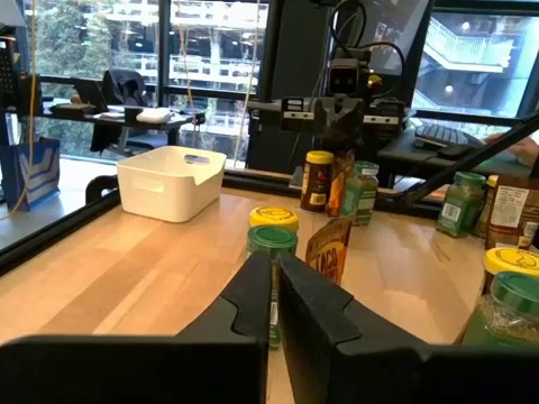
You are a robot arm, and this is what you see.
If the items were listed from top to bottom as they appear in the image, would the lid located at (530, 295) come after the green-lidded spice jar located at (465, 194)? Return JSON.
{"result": "yes"}

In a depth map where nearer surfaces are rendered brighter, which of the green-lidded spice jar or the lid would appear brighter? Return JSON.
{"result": "the lid"}

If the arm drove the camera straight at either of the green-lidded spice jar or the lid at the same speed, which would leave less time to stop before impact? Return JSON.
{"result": "the lid"}

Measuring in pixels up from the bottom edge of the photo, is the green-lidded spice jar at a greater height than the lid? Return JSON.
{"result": "yes"}

